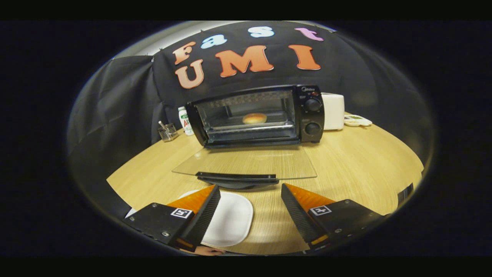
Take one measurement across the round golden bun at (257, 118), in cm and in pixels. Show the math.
Real size: about 7.5 cm
Edges: (242, 118), (266, 118)
Apparent size = 266 - 242 = 24 px
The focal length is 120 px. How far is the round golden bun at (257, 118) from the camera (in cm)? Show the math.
Distance = focal length * real size / apparent size = 120 * 7.5 / 24 = 37.5 cm
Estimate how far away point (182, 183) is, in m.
0.253
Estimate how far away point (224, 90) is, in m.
0.840
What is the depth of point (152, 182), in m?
0.259
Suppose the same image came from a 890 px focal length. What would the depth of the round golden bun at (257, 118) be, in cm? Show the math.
Distance = focal length * real size / apparent size = 890 * 7.5 / 24 = 278.1 cm
